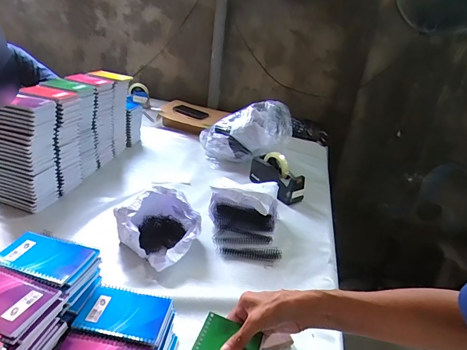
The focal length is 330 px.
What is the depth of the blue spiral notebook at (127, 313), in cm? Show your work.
Edge pixels: (84, 305), (167, 324)
Actual size ≈ 13.6 cm
Size in the image = sqrt((167 - 84)^2 + (324 - 305)^2) = 85 px
Depth = focal length * actual size / size in the image = 330 * 13.6 / 85 = 52.8 cm
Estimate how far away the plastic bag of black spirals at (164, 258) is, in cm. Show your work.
Edge pixels: (127, 200), (175, 262)
Actual size ≈ 19.3 cm
Size in the image = sqrt((175 - 127)^2 + (262 - 200)^2) = 78 px
Depth = focal length * actual size / size in the image = 330 * 19.3 / 78 = 81.7 cm
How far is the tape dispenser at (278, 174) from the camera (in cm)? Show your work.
Edge pixels: (251, 161), (304, 196)
Actual size ≈ 21.5 cm
Size in the image = sqrt((304 - 251)^2 + (196 - 161)^2) = 64 px
Depth = focal length * actual size / size in the image = 330 * 21.5 / 64 = 110.9 cm
